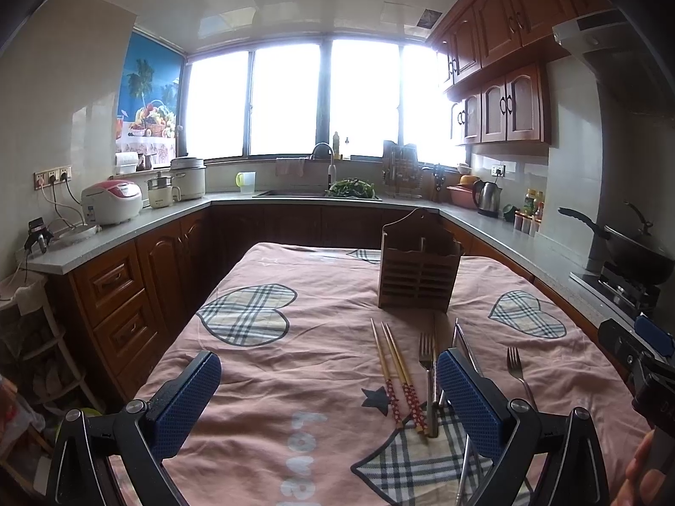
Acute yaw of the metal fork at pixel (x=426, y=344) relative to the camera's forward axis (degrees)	12
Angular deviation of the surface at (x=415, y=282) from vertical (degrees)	0
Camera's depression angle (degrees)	20
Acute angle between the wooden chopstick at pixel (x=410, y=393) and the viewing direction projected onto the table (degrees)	6
